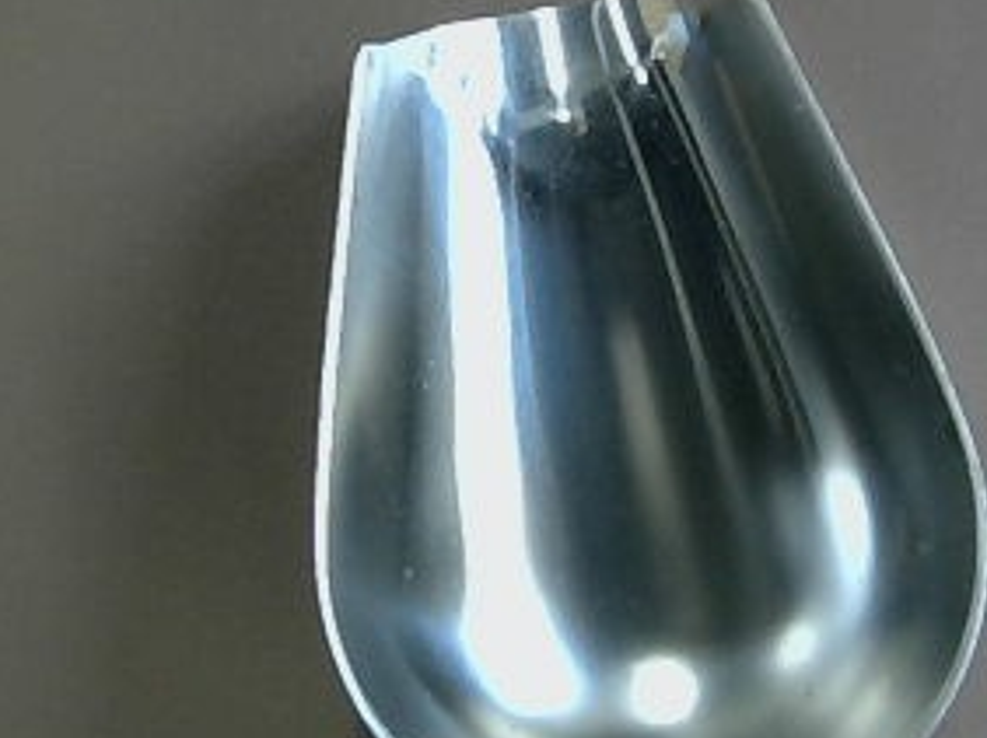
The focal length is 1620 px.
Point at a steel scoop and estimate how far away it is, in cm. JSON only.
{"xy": [656, 494], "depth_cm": 26.5}
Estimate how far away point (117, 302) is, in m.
0.295
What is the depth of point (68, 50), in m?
0.306
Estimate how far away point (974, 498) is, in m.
0.248
